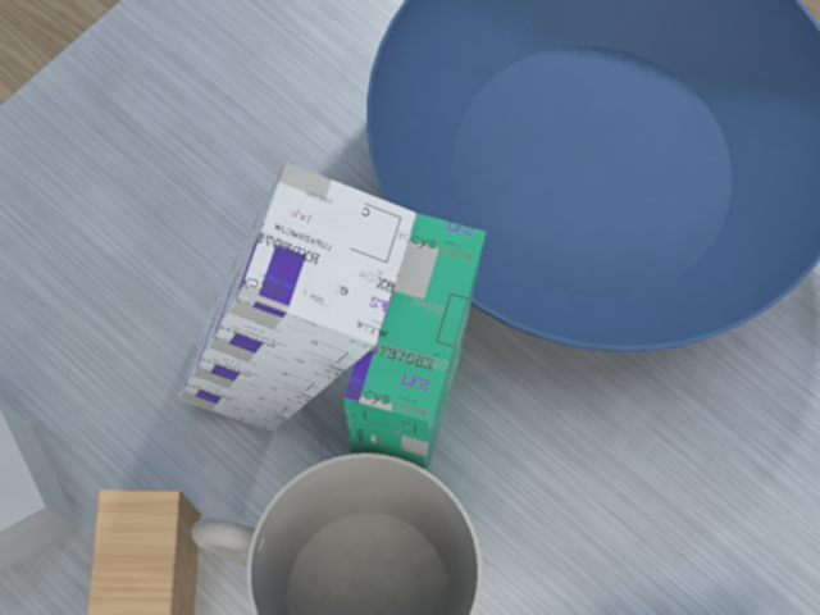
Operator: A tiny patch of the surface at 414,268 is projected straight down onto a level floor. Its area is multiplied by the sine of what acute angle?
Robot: 90°
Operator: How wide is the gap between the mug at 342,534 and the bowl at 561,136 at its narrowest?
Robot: 8 cm
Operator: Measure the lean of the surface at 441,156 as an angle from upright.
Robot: 53°
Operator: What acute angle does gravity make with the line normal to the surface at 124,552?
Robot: 0°
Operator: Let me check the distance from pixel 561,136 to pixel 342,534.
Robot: 23 cm
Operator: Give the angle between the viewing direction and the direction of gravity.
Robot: 19°
